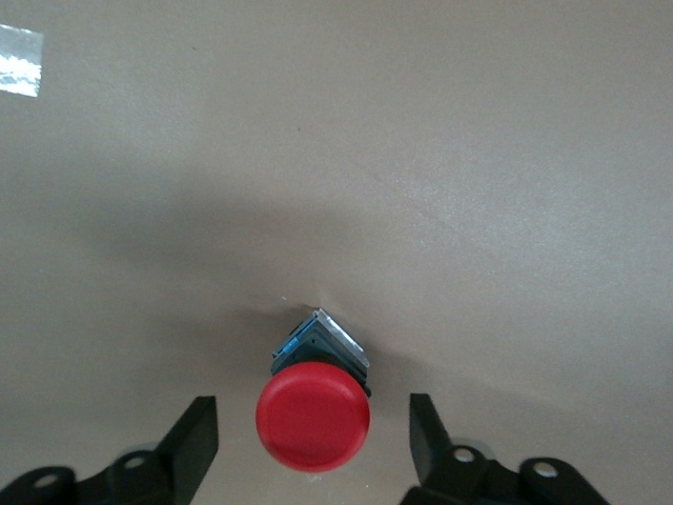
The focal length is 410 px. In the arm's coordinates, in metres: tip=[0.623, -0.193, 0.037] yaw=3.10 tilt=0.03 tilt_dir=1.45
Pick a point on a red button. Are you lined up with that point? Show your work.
Red button: at (314, 422)
Spot straight below the gripper: (314, 411)
Offset right in the picture ≈ 0.003 m
Offset up in the picture ≈ 0.011 m (as if seen from straight overhead; perspective puts the point's pixel below the landing spot)
Picture right, in the arm's axes = (cos(yaw), sin(yaw)) = (cos(3.10), sin(3.10)) = (-0.999, 0.042)
Picture up, in the arm's axes = (-sin(yaw), cos(yaw)) = (-0.042, -0.999)
Move = offset right · picture right + offset up · picture up = 0.003 · (-0.999, 0.042) + 0.011 · (-0.042, -0.999) = (-0.003, -0.011) m
Target = tip + move = (0.623, -0.193) + (-0.003, -0.011) = (0.620, -0.204) m
Distance to move = √((-0.003)² + (-0.011)²) = 0.011 m
Lined up (within 0.02 m)? 0.011 < 0.02, so yes
